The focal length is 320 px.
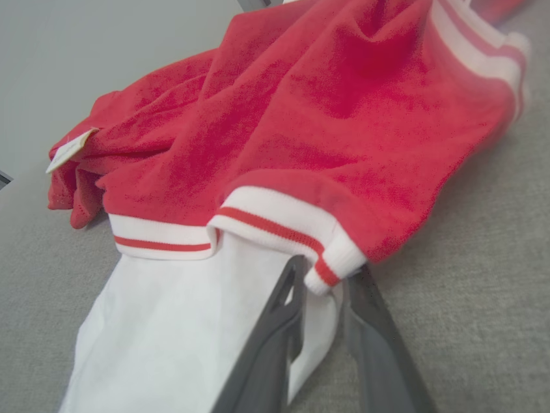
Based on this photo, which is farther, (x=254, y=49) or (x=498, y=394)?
(x=254, y=49)

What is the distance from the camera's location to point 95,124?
0.220 m

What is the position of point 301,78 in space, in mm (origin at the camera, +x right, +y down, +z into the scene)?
(11, -53, 137)

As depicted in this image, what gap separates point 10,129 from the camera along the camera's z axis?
88.6cm

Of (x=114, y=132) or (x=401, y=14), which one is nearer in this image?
(x=401, y=14)

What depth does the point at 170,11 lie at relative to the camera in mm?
609

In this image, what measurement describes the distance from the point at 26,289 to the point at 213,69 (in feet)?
0.666

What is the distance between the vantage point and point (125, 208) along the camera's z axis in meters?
0.166

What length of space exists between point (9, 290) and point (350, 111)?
0.280 metres

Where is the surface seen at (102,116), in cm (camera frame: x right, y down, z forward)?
(-10.8, -5.6, 22.3)

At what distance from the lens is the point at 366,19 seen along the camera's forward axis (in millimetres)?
146

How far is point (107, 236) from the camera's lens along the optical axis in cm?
21.8

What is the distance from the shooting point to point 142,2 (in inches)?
23.92

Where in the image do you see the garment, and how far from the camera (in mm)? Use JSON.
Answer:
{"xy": [328, 104], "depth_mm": 137}

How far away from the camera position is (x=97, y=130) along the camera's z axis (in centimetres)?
20.0

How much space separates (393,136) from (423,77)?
0.036m

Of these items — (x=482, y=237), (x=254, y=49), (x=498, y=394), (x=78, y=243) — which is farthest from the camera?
(x=78, y=243)

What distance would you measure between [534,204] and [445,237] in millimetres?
27
